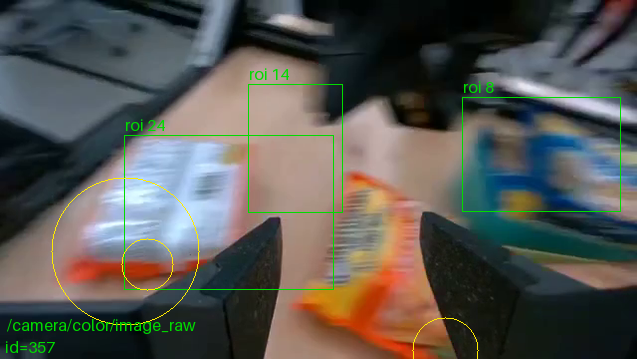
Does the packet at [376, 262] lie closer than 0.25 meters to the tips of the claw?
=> yep
